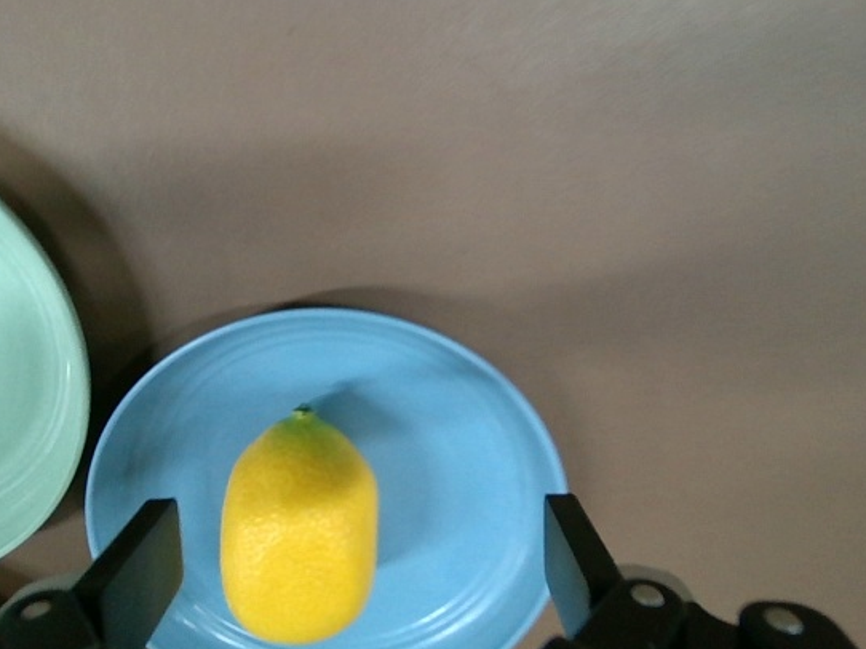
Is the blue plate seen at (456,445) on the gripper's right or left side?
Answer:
right
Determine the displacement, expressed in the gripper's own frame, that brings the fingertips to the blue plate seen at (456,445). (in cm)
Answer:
right: 3.3, down: 2.1 and forward: 9.4
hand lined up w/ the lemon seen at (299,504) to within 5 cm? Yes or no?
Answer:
Yes
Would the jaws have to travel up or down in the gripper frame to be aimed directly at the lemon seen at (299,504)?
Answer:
down
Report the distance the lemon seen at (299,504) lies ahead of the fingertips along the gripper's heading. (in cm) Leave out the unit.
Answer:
4.8
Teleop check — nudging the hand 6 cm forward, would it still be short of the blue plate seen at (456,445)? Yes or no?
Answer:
Yes
